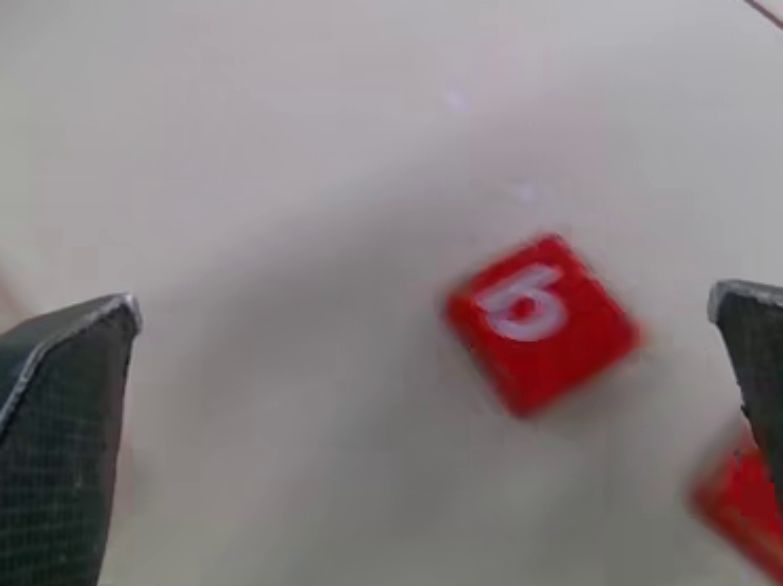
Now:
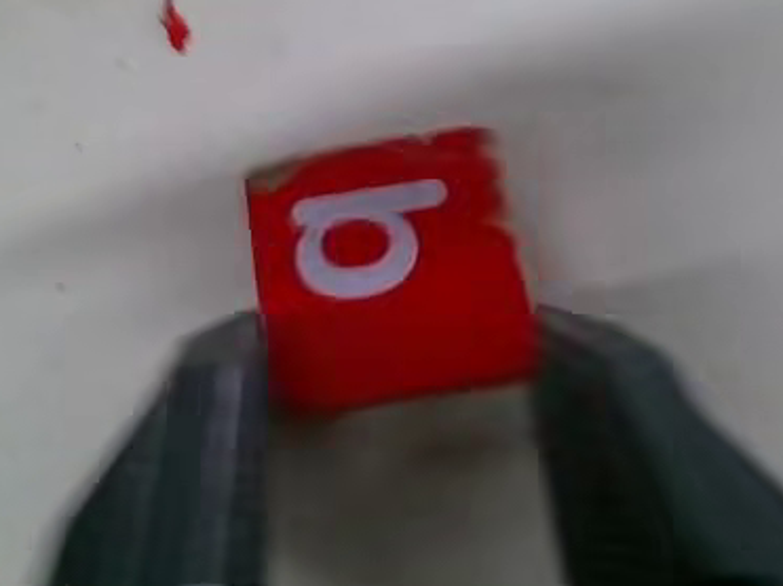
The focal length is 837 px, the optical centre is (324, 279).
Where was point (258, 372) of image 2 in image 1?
on the gripper
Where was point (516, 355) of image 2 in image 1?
moved
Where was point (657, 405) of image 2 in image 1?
on the gripper
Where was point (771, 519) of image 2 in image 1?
on the gripper
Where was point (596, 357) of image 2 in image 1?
on the gripper
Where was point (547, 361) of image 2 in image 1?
on the gripper
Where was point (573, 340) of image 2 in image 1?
on the gripper
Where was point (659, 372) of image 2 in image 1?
on the gripper
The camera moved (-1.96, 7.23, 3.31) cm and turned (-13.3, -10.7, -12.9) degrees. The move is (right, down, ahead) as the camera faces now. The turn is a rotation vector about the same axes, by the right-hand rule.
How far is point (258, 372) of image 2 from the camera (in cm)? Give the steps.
Same point in image 1: it moves with the camera, so can't triangulate
Depth ~ 8.1 cm
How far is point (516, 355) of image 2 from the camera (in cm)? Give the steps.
Same point in image 1: it moved, so can't triangulate
Depth ~ 9.1 cm
